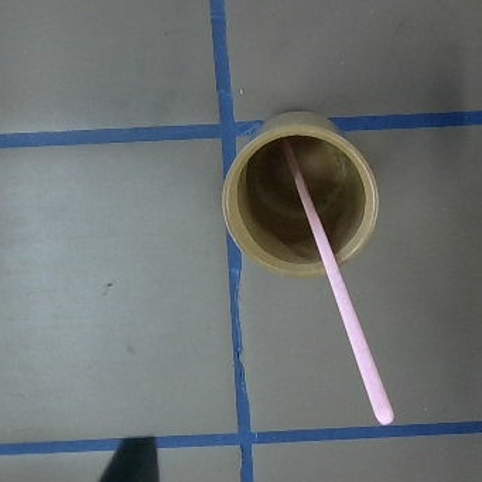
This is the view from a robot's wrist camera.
Compared with the jaws, the pale-pink chopstick at (369, 373) is off to the right.
Seen from the camera, the pale-pink chopstick at (369, 373) lies at a depth of 11 inches.
